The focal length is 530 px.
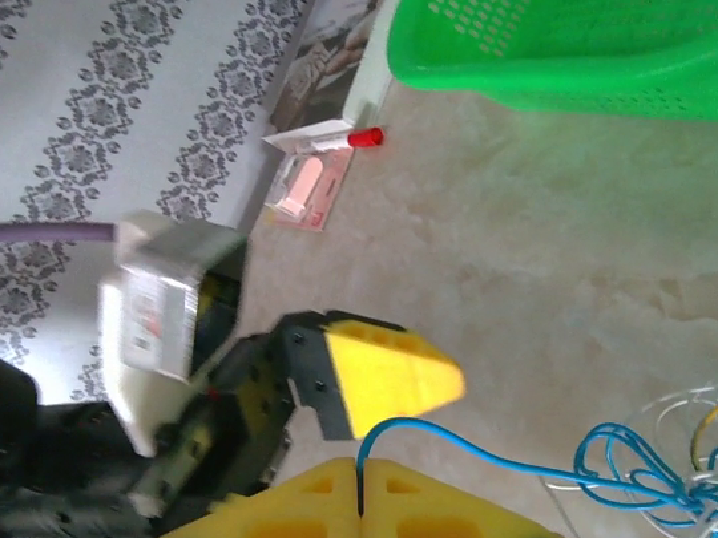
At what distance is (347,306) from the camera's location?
454 mm

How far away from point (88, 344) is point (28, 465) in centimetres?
49.8

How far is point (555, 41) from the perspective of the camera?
0.377 m

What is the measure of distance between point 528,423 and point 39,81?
0.594 metres

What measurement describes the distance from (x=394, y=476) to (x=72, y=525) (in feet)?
0.490

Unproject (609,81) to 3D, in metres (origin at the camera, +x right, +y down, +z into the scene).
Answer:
(0.103, -0.077, 0.216)

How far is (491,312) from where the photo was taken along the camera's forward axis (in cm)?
33.7

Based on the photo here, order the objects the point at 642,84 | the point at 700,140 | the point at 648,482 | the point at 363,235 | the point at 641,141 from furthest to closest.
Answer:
the point at 363,235
the point at 641,141
the point at 700,140
the point at 648,482
the point at 642,84

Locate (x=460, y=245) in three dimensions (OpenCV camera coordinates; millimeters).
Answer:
(73, -17, 380)

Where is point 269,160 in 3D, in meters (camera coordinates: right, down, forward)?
(-0.123, -0.149, 0.724)

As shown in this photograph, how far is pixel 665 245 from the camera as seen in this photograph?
10.63 inches

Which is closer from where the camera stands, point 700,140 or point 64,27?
point 700,140

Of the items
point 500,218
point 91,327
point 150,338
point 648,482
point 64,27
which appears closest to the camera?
point 150,338

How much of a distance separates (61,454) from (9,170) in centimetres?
49.4

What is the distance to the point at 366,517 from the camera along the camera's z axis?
6.9 cm

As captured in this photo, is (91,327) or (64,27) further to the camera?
(91,327)

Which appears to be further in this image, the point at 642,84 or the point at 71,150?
the point at 71,150

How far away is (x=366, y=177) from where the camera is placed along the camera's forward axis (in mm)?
508

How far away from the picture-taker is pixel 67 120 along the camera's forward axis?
585 millimetres

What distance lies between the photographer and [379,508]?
0.071 meters

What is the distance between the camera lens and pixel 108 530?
16.7 cm

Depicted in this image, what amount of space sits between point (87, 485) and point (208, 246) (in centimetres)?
9.4

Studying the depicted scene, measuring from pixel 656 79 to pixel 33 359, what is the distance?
2.173ft
